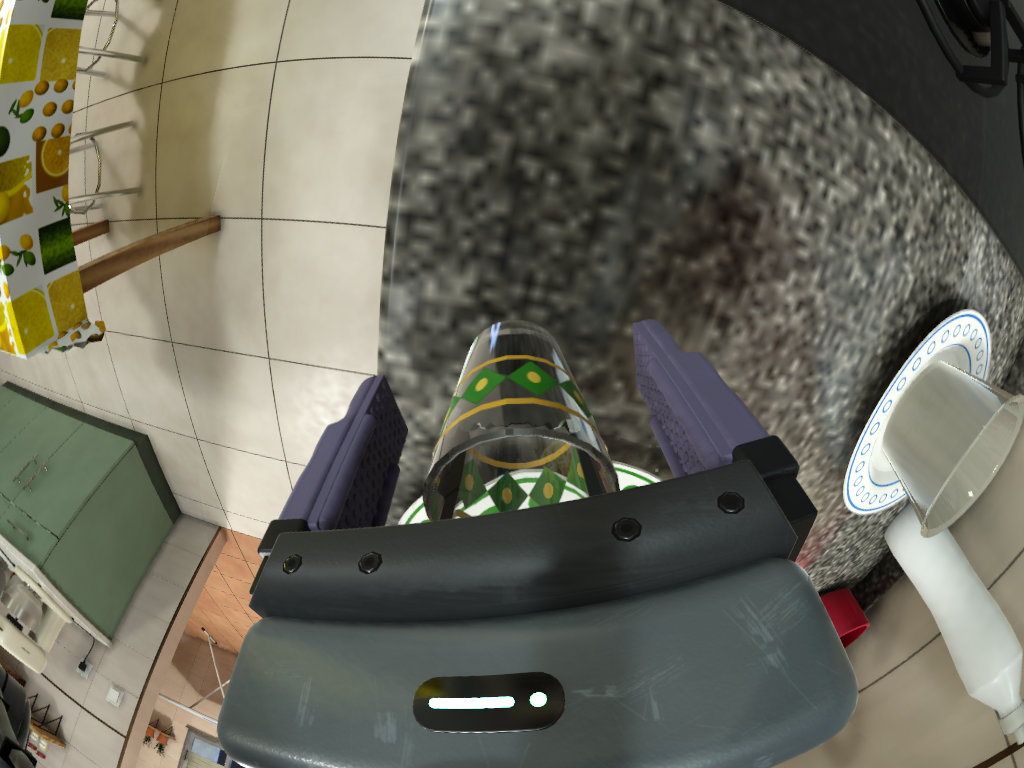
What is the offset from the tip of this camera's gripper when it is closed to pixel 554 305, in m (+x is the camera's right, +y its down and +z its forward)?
(0.018, -0.033, 0.021)

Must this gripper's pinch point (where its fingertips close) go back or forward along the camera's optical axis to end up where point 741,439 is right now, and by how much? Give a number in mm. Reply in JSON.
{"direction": "back", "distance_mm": 74}

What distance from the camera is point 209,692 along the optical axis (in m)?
2.402

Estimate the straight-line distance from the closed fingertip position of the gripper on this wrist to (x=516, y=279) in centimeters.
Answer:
4.6

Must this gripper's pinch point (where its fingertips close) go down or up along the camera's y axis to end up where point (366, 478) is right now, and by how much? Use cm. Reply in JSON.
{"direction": "down", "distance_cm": 3.1}

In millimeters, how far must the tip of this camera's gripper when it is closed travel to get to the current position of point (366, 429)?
58

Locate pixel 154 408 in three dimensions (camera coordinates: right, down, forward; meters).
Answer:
(-1.556, 0.107, 1.276)

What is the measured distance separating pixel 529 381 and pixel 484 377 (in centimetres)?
1.6

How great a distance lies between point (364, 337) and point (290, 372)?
1.034 feet

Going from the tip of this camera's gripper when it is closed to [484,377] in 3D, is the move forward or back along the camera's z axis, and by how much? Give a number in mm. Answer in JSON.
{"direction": "back", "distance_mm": 24}

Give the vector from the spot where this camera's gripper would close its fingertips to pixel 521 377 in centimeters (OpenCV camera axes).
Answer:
(0.3, 0.0, -2.9)

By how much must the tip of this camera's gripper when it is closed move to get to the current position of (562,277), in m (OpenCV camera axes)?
(0.021, -0.044, 0.015)

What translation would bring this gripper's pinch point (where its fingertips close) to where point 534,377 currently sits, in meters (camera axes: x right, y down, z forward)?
(0.007, 0.000, -0.028)

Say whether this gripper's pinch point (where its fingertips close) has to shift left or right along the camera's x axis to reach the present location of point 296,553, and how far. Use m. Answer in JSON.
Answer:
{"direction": "left", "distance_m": 0.042}

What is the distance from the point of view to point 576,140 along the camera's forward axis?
13.8 cm

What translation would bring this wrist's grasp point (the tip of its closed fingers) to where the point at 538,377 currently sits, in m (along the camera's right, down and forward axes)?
(0.008, 0.000, -0.027)

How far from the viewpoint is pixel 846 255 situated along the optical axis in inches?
6.21

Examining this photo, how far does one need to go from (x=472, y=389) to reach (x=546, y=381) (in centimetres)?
2.3

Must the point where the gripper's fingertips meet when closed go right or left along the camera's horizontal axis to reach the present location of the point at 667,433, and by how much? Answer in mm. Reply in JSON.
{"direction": "right", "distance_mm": 48}

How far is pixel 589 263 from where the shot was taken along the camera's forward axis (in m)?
0.165
